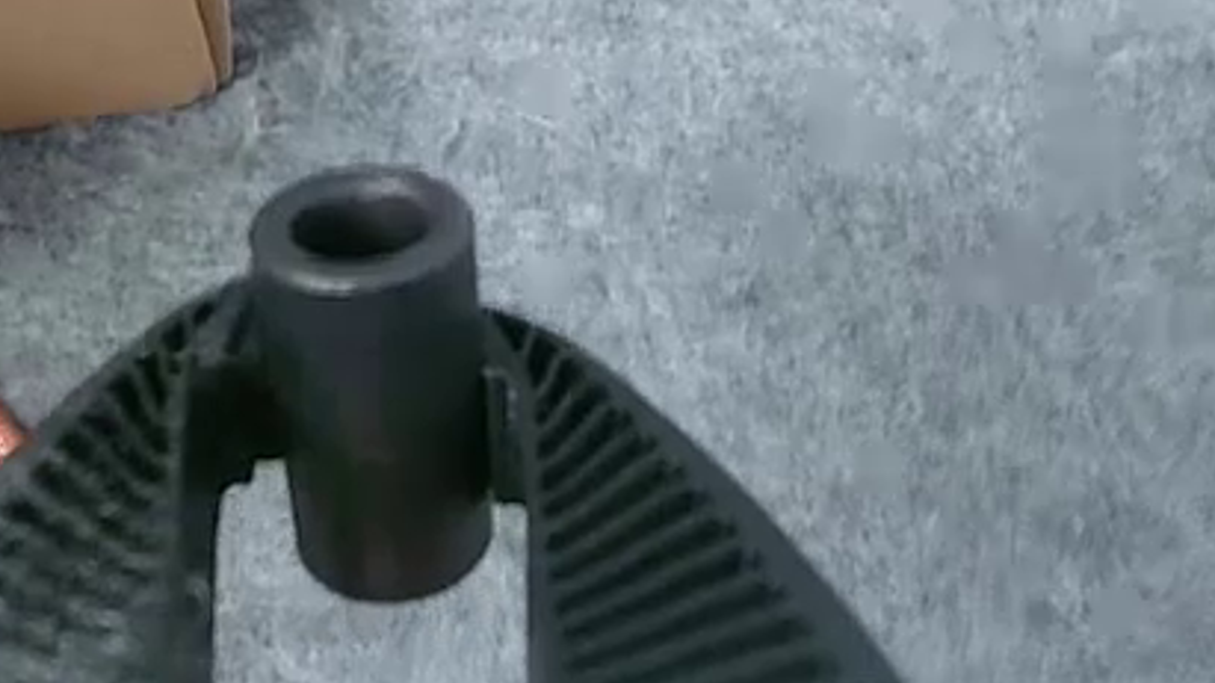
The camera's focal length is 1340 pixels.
Operator: What's the biggest dimension of the dark sleeve? No need to be exact. Tell me briefly.
Robot: Physically, the dark sleeve is about 0.04 metres in length.
Operator: Could you tell me the width of the dark sleeve? No need to be exact. Tell me briefly.
Robot: The estimated width of the dark sleeve is 0.02 metres.
